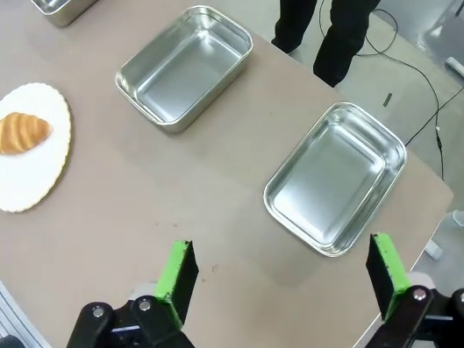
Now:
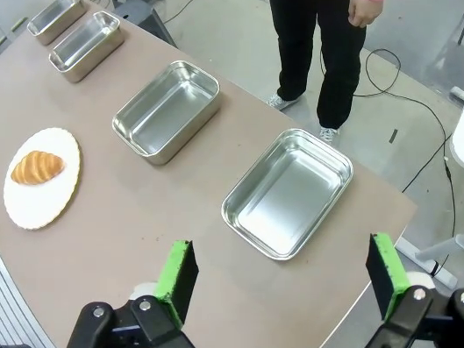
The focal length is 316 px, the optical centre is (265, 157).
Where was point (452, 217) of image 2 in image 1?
hidden
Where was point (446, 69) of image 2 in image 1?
[443, 38]
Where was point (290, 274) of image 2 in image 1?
[331, 266]
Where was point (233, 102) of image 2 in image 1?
[263, 61]
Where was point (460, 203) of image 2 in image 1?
[448, 175]
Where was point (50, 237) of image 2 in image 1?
[37, 220]
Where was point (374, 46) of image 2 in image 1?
hidden
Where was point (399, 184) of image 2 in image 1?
hidden
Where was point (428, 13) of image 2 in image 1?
out of view
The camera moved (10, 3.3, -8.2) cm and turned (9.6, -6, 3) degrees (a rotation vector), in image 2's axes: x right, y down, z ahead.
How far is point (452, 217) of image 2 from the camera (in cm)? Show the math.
In image 1: hidden, so can't triangulate
Estimated depth ≈ 132.5 cm
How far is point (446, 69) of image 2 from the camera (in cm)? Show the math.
In image 1: (443, 38)
Lens distortion: too large to triangulate
Estimated depth ≈ 171.8 cm
